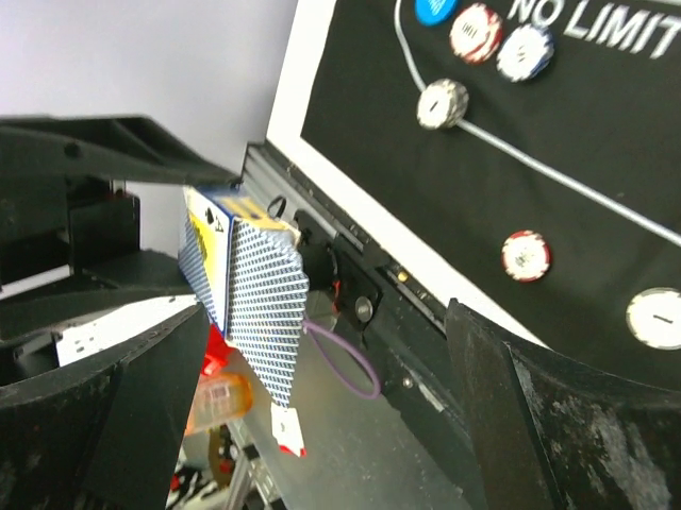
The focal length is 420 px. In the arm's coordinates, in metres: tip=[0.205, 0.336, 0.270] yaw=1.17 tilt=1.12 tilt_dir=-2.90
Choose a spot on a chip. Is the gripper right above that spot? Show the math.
Chip: at (526, 255)
Where the gripper would land: (605, 265)
Gap right in the picture ≈ -0.057 m
Gap up in the picture ≈ 0.006 m
Picture right, in the arm's axes = (cos(yaw), sin(yaw)) = (cos(1.17), sin(1.17)) = (0.390, 0.921)
Picture up, in the arm's axes = (-sin(yaw), cos(yaw)) = (-0.921, 0.390)
Move = gap right × picture right + gap up × picture up = -0.057 × (0.390, 0.921) + 0.006 × (-0.921, 0.390) = (-0.028, -0.050) m
Target = tip + move = (0.205, 0.336) + (-0.028, -0.050) = (0.177, 0.286) m
Distance to move = √((-0.028)² + (-0.050)²) = 0.057 m
Lined up (within 0.02 m)? 0.057 ≥ 0.02, so no
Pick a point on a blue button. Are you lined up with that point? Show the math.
Blue button: at (429, 16)
Where the gripper would land: (605, 265)
Gap right in the picture ≈ -0.154 m
Gap up in the picture ≈ 0.236 m
Picture right, in the arm's axes = (cos(yaw), sin(yaw)) = (cos(1.17), sin(1.17)) = (0.390, 0.921)
Picture up, in the arm's axes = (-sin(yaw), cos(yaw)) = (-0.921, 0.390)
Move = gap right × picture right + gap up × picture up = -0.154 × (0.390, 0.921) + 0.236 × (-0.921, 0.390) = (-0.277, -0.050) m
Target = tip + move = (0.205, 0.336) + (-0.277, -0.050) = (-0.072, 0.286) m
Distance to move = √((-0.277)² + (-0.050)²) = 0.281 m
Lined up (within 0.02 m)? 0.281 ≥ 0.02, so no
